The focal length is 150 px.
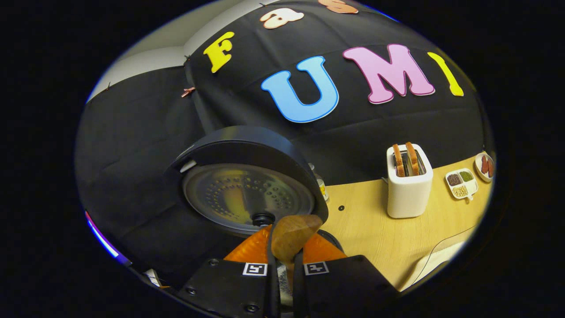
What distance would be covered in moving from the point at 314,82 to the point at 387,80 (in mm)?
323

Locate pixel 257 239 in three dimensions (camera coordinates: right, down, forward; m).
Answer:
(-0.022, 0.073, 0.102)

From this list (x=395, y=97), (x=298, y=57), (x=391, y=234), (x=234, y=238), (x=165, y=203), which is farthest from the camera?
(x=234, y=238)

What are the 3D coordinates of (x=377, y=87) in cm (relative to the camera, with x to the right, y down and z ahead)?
(36.7, -33.3, 39.6)

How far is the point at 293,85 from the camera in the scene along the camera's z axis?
550 millimetres

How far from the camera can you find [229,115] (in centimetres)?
74.5

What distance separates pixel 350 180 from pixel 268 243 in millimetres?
643

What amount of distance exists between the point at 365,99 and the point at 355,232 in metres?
0.551

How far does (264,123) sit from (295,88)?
25.7cm

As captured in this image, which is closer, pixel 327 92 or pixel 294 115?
pixel 327 92

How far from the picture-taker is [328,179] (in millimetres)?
685

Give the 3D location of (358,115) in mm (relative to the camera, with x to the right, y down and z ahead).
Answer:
(303, -213, 492)

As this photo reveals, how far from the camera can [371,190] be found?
1.600ft

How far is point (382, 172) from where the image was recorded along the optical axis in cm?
55.3

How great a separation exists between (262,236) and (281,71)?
69.7 centimetres

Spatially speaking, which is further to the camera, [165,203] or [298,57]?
[165,203]

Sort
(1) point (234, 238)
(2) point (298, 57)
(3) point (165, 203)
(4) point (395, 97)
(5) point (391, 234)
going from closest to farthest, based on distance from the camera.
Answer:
(5) point (391, 234)
(4) point (395, 97)
(2) point (298, 57)
(3) point (165, 203)
(1) point (234, 238)

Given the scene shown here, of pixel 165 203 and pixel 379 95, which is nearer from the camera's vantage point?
pixel 379 95

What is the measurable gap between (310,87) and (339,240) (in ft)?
2.185

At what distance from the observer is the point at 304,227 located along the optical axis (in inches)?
3.36

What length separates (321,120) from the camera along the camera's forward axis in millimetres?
580

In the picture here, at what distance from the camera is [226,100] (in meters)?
0.708

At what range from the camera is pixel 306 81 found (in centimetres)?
52.0
